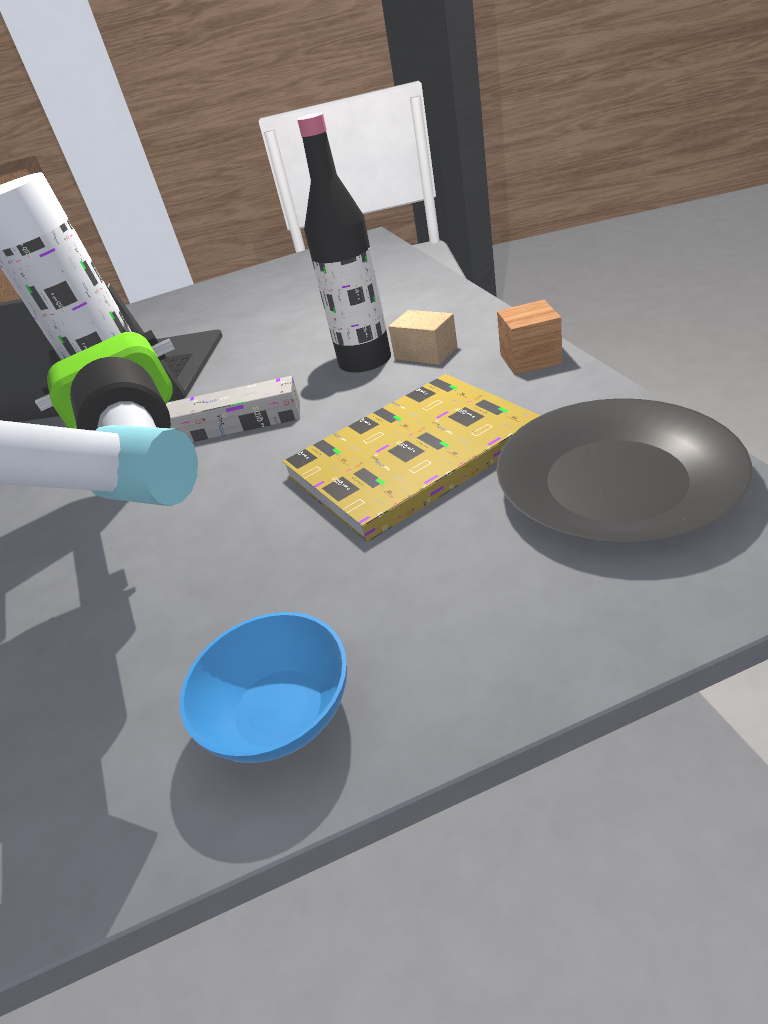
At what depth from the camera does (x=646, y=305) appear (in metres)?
2.328

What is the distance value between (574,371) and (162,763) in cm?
61.2

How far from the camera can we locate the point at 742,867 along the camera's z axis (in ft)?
3.038

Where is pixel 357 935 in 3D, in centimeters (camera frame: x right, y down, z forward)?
(-3.9, 61.8, 95.1)

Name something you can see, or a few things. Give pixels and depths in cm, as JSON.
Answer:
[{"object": "plate", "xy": [624, 469], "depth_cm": 62.0}]

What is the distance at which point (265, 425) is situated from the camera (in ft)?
2.695

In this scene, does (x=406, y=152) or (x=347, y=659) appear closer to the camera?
(x=347, y=659)

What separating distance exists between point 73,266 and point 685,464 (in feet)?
1.973

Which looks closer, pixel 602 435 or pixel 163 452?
pixel 163 452

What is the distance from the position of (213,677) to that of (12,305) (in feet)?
1.869

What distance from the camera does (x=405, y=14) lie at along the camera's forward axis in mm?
2048

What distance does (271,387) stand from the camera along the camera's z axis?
2.675ft

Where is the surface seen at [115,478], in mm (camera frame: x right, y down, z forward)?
(-176, -22, 427)

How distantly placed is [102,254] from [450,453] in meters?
2.909

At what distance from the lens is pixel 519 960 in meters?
0.891

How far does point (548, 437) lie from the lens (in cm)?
66.8

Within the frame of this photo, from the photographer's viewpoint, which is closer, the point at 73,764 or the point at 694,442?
the point at 73,764

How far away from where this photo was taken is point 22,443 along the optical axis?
0.397 m
